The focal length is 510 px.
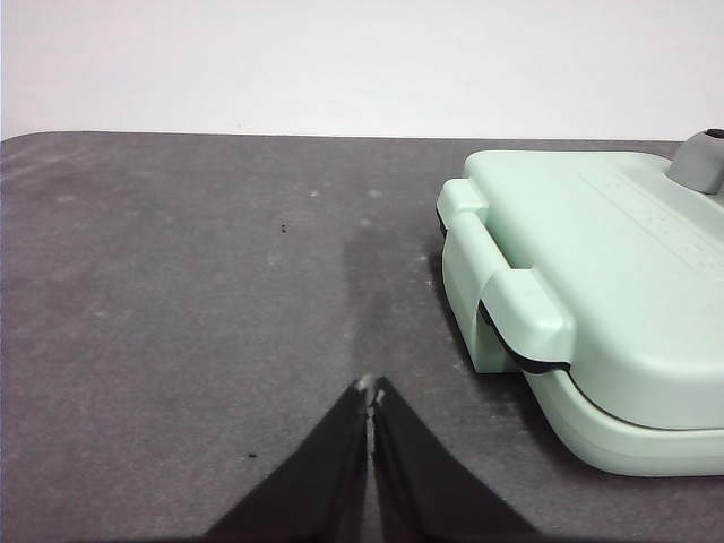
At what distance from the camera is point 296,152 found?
2.110 feet

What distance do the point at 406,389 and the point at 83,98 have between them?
1.958 ft

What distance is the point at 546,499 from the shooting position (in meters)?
0.239

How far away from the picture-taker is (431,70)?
2.244 ft

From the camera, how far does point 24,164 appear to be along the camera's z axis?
0.564 m

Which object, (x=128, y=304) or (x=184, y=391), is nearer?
(x=184, y=391)

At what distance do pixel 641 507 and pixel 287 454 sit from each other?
16.7cm

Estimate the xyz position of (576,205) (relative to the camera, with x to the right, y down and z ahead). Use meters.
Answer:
(0.125, -0.041, 0.314)

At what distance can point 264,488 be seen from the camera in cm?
7.7

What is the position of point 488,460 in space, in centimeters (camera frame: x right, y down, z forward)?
(5.8, 9.4, 25.6)

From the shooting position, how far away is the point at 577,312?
0.741 ft

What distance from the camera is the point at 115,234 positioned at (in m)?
0.435

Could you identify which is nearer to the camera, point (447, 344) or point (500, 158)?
point (447, 344)

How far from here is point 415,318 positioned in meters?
0.355

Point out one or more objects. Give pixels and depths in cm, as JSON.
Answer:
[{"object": "grill plate", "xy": [600, 283], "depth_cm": 23.9}]

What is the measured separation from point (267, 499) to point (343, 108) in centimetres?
67.3

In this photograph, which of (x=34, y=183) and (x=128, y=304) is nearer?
(x=128, y=304)

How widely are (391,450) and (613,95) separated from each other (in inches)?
30.58
